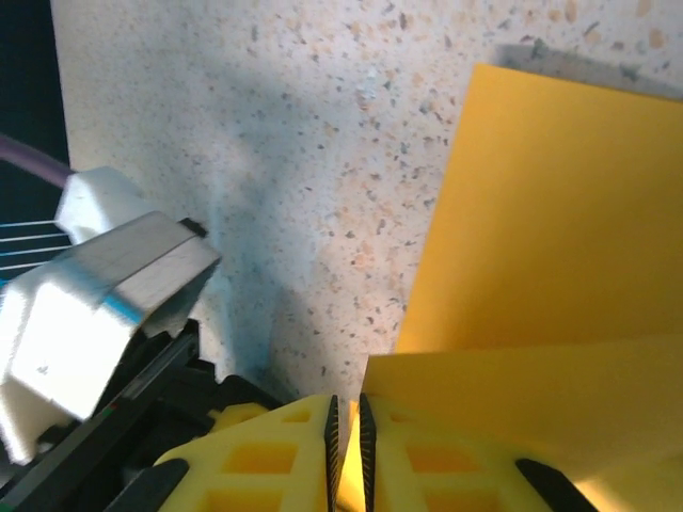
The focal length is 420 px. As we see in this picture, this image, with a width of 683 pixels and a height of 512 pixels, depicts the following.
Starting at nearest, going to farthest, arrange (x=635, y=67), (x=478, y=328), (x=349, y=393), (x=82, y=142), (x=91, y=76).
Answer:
(x=635, y=67) < (x=478, y=328) < (x=349, y=393) < (x=91, y=76) < (x=82, y=142)

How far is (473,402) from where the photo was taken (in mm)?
92

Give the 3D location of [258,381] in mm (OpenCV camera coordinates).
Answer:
(-39, 56, 193)

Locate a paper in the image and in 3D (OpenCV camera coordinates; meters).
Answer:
[555, 213], at (0.040, -0.009, 0.078)

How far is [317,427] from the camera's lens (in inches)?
2.87

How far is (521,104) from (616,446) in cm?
6.7

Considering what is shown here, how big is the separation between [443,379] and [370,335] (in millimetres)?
37

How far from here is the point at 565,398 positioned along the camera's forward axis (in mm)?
81

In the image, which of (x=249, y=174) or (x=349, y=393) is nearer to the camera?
(x=349, y=393)

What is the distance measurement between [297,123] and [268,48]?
3.1 centimetres

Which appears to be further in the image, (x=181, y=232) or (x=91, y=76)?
(x=91, y=76)

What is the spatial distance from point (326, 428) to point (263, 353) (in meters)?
0.12

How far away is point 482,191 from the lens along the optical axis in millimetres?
90

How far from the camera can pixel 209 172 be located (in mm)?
197

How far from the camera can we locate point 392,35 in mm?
105

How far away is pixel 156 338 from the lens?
0.522ft

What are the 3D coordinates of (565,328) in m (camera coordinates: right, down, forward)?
(0.043, 0.013, 0.080)

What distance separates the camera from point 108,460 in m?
0.12
